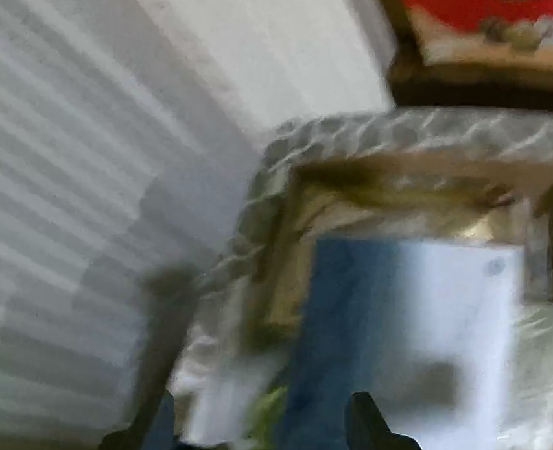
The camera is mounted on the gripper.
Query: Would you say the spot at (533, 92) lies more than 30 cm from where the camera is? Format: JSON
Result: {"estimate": true}
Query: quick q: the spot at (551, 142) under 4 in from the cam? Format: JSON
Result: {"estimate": false}
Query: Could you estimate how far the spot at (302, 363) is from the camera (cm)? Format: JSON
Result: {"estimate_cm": 16.9}
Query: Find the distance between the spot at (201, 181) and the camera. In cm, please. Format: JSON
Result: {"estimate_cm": 46.7}
